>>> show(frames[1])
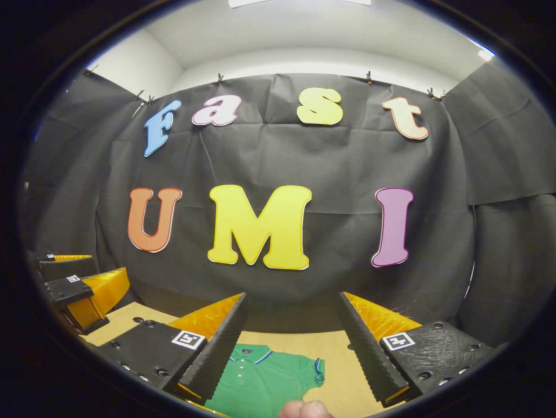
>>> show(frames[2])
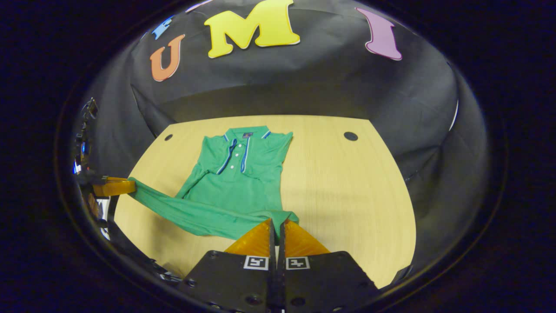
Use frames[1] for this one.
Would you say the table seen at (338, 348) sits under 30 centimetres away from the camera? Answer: No
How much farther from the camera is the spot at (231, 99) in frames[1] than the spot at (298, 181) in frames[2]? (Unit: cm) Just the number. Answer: 43.5
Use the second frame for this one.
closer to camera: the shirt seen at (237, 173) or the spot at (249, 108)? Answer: shirt seen at (237, 173)
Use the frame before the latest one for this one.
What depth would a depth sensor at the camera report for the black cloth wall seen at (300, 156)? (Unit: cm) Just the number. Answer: 65.4
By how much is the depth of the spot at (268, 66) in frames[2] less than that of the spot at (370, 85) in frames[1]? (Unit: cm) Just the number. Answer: 37.5
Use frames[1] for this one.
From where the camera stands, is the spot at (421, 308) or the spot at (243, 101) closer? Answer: spot at (421, 308)
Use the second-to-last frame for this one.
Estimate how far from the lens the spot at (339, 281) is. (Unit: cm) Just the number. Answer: 55.1
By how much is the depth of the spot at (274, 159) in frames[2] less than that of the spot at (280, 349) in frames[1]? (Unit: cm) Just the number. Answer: 9.0
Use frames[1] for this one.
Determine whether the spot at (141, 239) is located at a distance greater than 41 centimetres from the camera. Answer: Yes
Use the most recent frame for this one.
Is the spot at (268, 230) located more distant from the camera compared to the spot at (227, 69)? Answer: No
